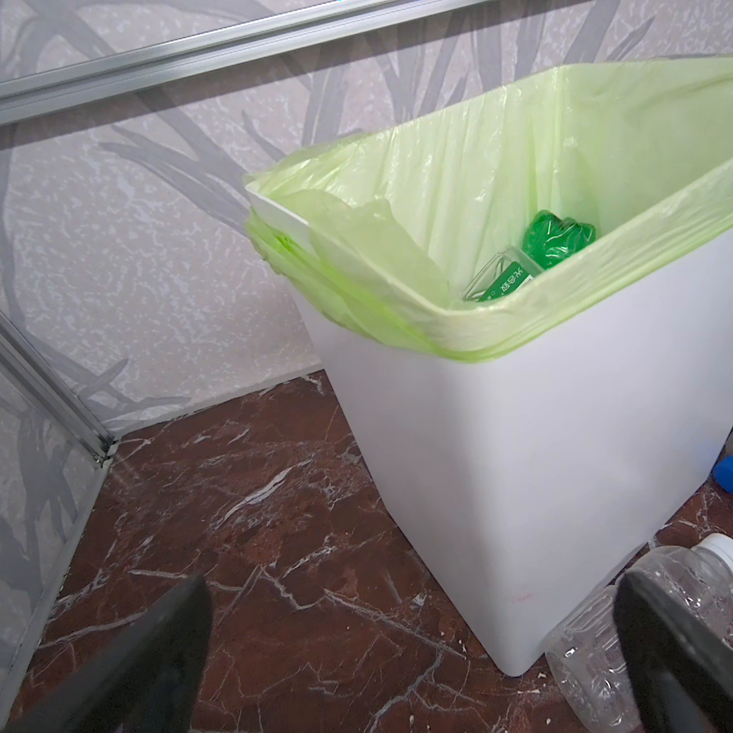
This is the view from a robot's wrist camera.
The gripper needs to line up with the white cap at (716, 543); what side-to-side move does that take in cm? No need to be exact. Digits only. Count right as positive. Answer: +23
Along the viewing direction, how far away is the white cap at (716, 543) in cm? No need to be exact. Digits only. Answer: 31
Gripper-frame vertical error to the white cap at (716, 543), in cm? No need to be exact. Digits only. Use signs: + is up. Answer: -16
